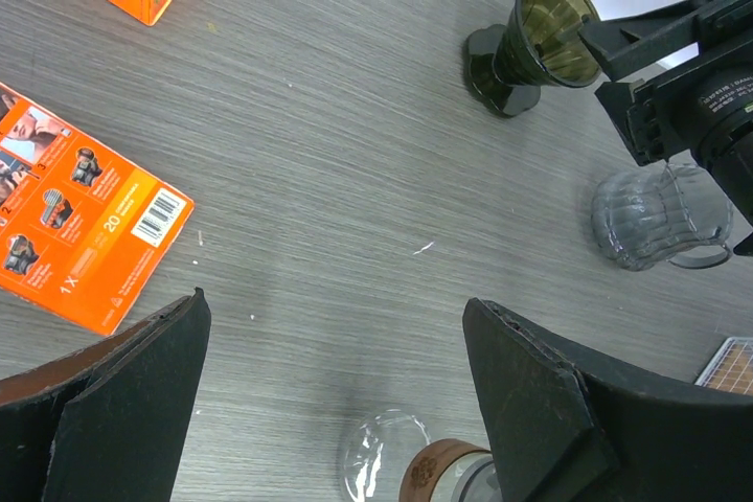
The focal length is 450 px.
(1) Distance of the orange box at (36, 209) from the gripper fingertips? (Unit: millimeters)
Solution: approximately 217 millimetres
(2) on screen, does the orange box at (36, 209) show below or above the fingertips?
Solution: above
